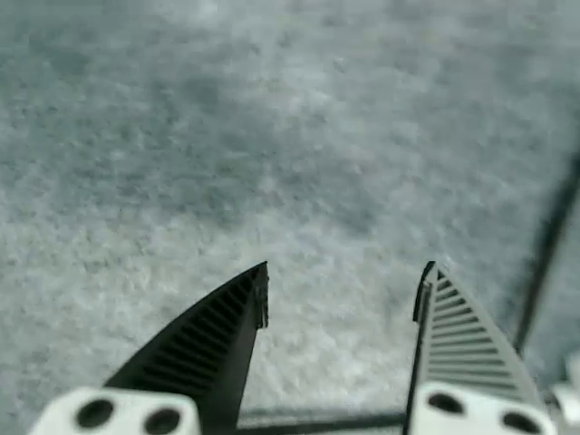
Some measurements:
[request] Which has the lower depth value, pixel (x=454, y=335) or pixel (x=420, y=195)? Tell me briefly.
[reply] From the camera's viewpoint, the closer of pixel (x=454, y=335) and pixel (x=420, y=195) is pixel (x=454, y=335).
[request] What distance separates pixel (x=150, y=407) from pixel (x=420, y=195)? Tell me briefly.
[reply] Measured point to point, pixel (x=150, y=407) and pixel (x=420, y=195) are 10.5 cm apart.
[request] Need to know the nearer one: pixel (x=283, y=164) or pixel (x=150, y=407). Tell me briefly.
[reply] Comparing pixel (x=283, y=164) with pixel (x=150, y=407), the nearer to the camera is pixel (x=150, y=407).
